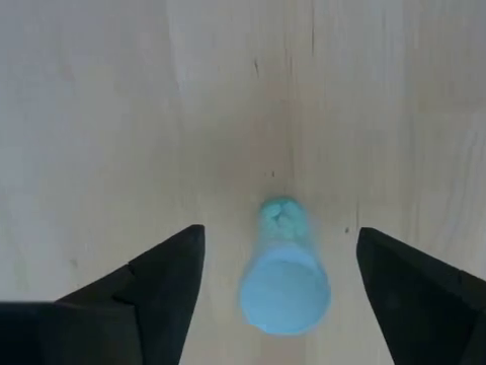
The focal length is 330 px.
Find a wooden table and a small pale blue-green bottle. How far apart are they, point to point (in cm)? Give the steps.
Wooden table: pixel (78, 121), depth ≈ 14.3 cm
Small pale blue-green bottle: pixel (282, 269), depth ≈ 8.8 cm
Gap in the image plane ≈ 9.9 cm
Depth gap = 14.3 − 8.8 = 5.5 cm
Total distance = √(gap in the image plane² + depth gap²) = √(9.9² + 5.5²) = 11.3 cm
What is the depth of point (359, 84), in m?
0.13
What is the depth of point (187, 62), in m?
0.13
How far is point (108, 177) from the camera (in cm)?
15.0
